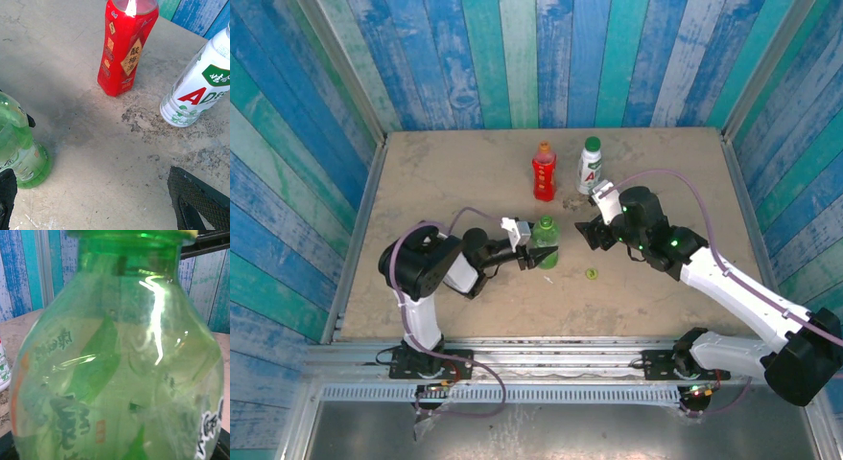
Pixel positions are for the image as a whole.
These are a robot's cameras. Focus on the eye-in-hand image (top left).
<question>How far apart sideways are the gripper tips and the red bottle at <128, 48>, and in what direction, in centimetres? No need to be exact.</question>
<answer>Right: 5cm</answer>
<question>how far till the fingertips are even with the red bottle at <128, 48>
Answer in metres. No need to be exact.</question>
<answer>Approx. 0.21m</answer>
